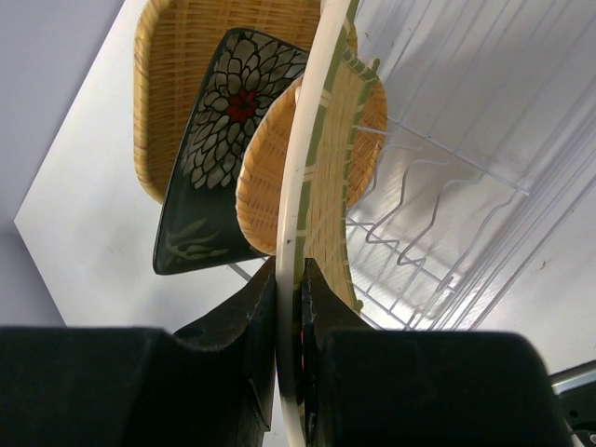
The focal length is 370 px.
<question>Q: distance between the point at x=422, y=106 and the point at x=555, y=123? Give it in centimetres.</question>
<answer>11.3 cm.</answer>
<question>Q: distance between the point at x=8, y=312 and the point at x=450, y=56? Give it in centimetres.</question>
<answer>94.9 cm.</answer>
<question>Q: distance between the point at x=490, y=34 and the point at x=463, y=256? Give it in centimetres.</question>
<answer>20.2 cm.</answer>
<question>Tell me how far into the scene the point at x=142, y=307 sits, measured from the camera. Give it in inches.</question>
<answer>24.9 in.</answer>
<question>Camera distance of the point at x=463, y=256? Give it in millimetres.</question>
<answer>358 mm.</answer>
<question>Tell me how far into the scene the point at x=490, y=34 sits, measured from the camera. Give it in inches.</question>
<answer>12.5 in.</answer>
